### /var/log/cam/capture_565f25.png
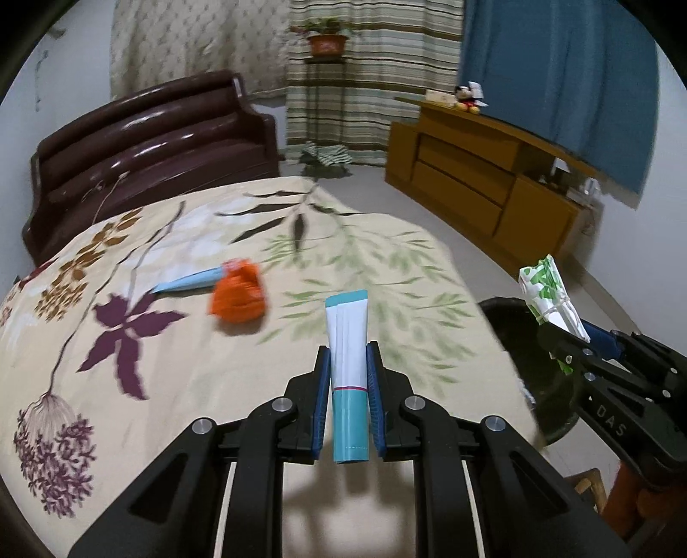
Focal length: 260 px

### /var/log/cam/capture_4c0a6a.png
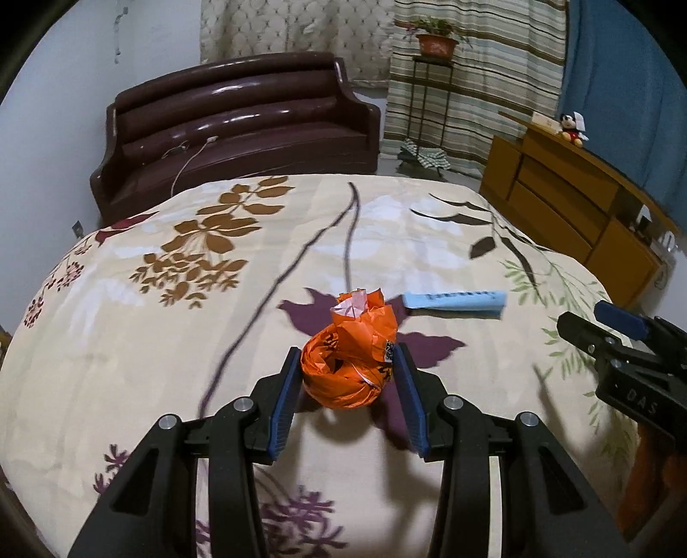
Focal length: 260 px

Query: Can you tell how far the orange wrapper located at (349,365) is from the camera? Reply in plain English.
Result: The distance from the camera to the orange wrapper located at (349,365) is 4.2 inches.
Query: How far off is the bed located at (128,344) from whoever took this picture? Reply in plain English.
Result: The range from the camera to the bed located at (128,344) is 6.1 inches.
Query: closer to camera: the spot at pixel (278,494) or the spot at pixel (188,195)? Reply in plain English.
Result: Between the spot at pixel (278,494) and the spot at pixel (188,195), the lens is nearest to the spot at pixel (278,494).
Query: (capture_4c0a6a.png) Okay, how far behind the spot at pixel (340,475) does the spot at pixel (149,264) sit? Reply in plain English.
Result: Relative to the spot at pixel (340,475), the spot at pixel (149,264) is further back by 4.2 inches.
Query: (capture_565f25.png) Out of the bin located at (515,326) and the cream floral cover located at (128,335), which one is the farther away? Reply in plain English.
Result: Seen from the camera, of the bin located at (515,326) and the cream floral cover located at (128,335) the further one is the bin.
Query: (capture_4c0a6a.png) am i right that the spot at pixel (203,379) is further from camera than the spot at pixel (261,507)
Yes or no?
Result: yes
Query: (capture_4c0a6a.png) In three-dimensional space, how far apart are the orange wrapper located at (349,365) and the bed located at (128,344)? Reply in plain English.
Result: The Euclidean distance from the orange wrapper located at (349,365) to the bed located at (128,344) measures 7.4 inches.
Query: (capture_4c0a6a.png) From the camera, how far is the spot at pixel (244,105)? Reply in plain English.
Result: Looking through the camera, the spot at pixel (244,105) is about 58.6 inches away.
